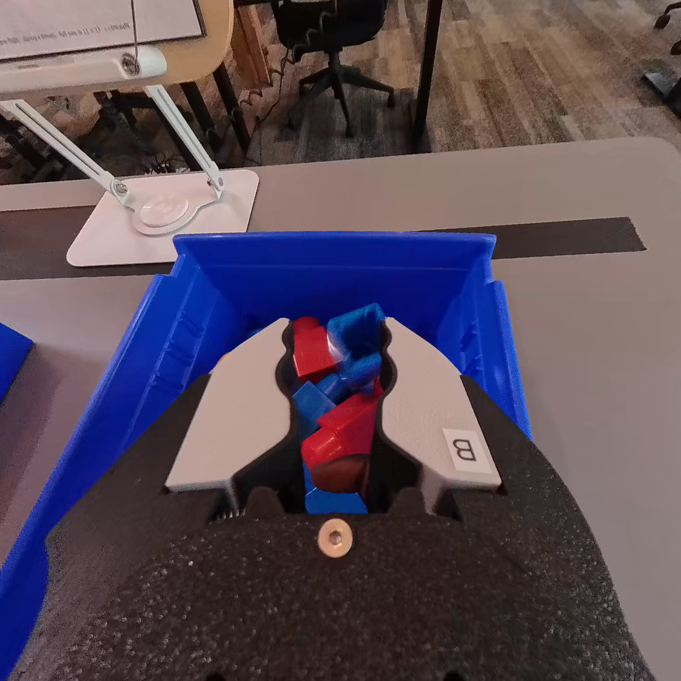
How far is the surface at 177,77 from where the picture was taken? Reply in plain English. The camera sees the surface at 177,77 at a depth of 220 mm.
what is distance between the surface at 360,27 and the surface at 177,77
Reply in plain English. Between the surface at 360,27 and the surface at 177,77, the distance is 1661 mm.
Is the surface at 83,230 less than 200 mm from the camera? no
